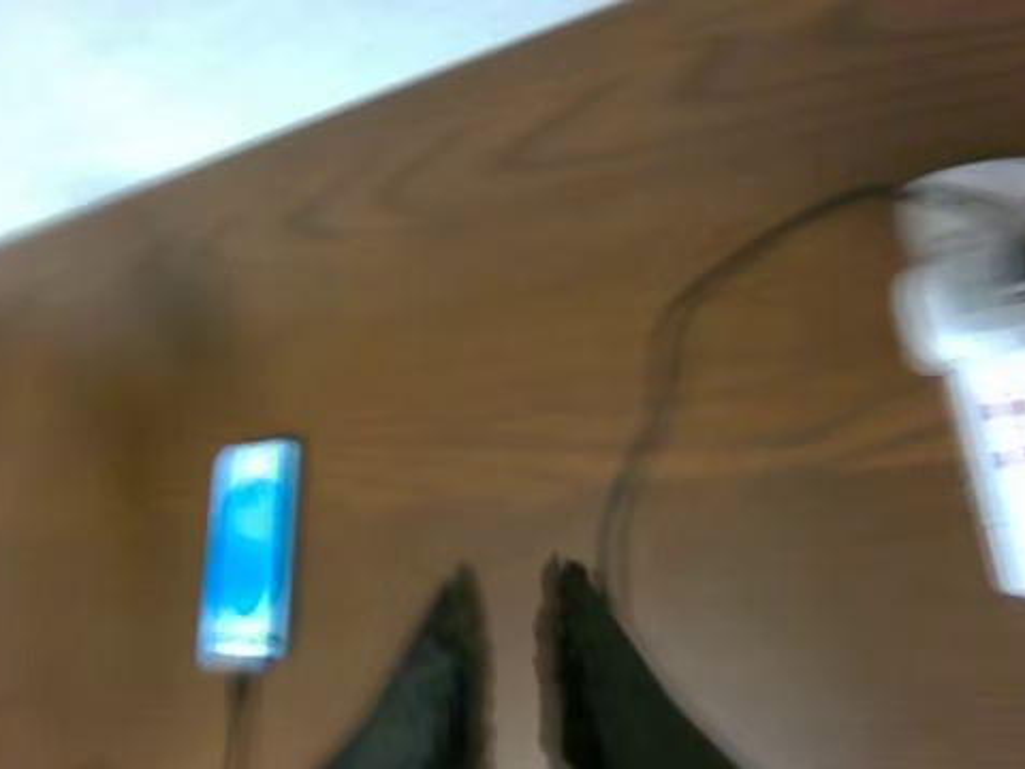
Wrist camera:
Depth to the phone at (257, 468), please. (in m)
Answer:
From the viewpoint of this photo, the phone at (257, 468) is 0.533m away.
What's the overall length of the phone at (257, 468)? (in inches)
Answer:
The real-world length of the phone at (257, 468) comes to approximately 6.6in.
